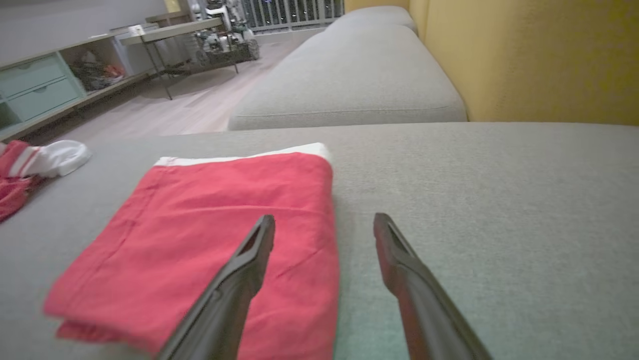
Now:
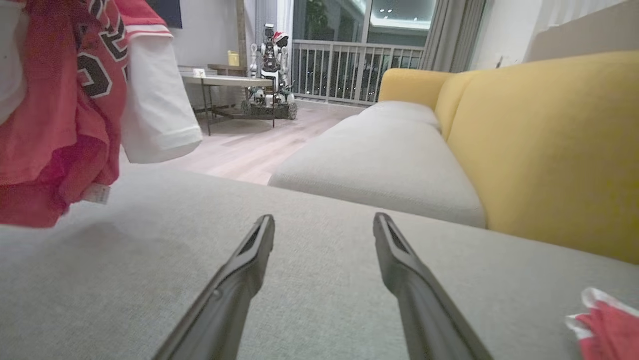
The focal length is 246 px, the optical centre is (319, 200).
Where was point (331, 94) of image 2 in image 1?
[293, 19]
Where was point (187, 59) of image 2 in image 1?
[123, 20]
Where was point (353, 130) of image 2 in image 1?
[313, 50]
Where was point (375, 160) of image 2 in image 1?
[337, 75]
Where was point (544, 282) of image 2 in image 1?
[522, 160]
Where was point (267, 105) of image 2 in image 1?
[225, 49]
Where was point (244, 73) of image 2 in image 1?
[189, 17]
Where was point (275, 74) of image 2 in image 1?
[223, 9]
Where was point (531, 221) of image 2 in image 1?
[513, 102]
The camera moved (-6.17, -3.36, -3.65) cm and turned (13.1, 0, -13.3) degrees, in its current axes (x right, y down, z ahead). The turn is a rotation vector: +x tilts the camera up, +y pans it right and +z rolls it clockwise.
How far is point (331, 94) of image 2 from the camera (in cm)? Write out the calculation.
In image 1: (293, 19)
Lens distortion: small
Corrected for the turn = (293, 19) rotated by (-13.1, 0, 13.3) degrees = (327, 93)
Shift in x = 327 - 331 = -4 px, too small to triangulate
Depth by eye ≈ 405.1 cm
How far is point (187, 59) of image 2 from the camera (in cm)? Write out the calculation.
In image 1: (123, 20)
Lens distortion: too large to triangulate
Depth by eye ≈ 272.8 cm
